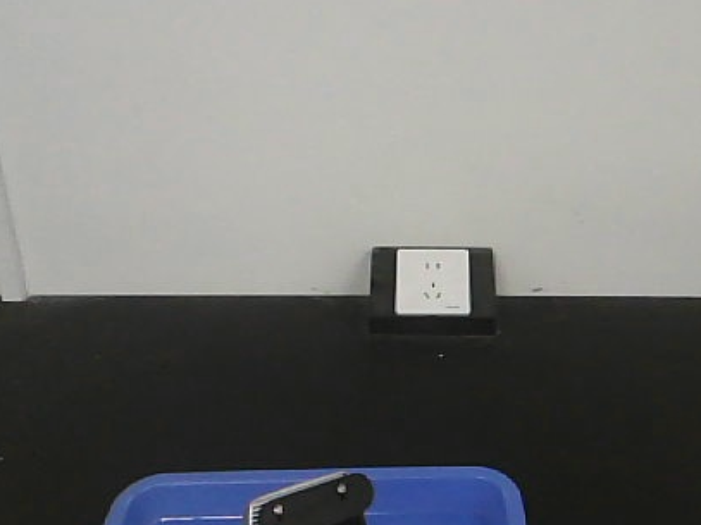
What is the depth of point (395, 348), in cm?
95.1
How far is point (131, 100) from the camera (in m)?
0.950
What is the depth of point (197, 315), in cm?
101.2
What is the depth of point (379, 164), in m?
0.987
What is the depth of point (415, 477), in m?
0.721
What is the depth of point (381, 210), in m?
1.005
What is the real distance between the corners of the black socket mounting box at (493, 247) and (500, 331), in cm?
10.8
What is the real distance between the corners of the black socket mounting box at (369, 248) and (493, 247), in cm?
15.0
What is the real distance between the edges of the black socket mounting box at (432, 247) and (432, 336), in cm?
10.9
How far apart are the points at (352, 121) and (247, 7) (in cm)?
16.6
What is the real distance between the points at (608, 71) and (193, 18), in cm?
45.5
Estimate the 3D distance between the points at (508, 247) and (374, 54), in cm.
28.0
